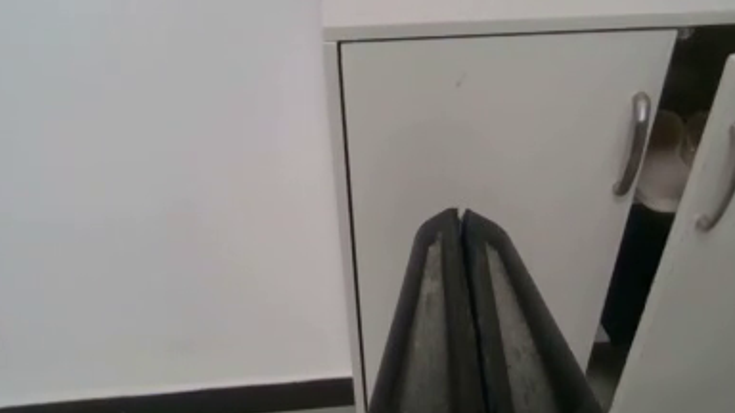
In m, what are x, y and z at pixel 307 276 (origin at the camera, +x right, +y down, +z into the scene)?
(-0.080, 0.096, 0.853)

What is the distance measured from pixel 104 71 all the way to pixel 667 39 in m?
0.541

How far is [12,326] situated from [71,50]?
0.422 m

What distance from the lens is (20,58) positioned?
662 mm

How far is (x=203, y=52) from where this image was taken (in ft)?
2.202

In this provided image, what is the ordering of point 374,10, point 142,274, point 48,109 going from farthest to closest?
point 142,274, point 48,109, point 374,10

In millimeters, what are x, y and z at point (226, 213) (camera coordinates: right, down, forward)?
(-172, 10, 785)

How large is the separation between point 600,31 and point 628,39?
2.2 cm

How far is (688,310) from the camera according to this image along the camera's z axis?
52.2cm

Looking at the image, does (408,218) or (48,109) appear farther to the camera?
(48,109)

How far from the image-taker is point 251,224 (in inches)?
31.41

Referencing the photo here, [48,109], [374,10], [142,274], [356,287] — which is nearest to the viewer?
[374,10]

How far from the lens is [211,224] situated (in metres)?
0.794

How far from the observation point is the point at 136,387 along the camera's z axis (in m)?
0.958

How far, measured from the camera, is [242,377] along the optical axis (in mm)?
962

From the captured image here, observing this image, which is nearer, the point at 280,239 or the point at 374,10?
the point at 374,10

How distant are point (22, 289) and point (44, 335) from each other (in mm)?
87

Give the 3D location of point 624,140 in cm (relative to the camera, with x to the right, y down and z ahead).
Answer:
(19.4, -4.9, 46.2)

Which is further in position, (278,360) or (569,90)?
(278,360)

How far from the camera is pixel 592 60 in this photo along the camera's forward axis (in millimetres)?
421

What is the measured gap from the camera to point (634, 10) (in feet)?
1.342

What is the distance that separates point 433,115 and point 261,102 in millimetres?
321

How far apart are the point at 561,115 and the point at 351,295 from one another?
0.217 meters
